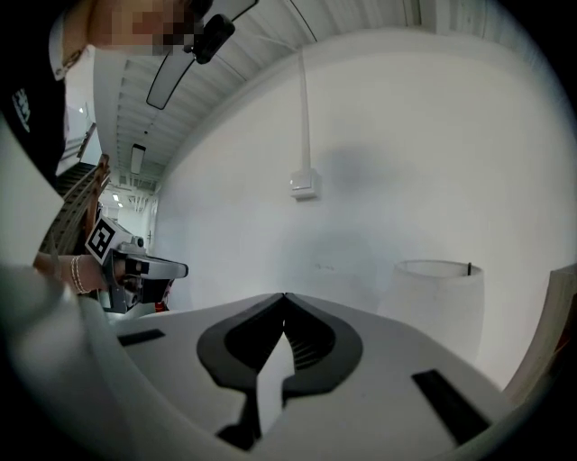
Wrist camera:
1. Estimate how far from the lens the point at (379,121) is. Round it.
About 33cm
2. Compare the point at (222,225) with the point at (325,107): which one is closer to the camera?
The point at (325,107)
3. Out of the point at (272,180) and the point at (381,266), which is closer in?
The point at (381,266)
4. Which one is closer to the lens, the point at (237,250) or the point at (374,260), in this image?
The point at (374,260)
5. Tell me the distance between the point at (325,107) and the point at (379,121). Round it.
About 23cm
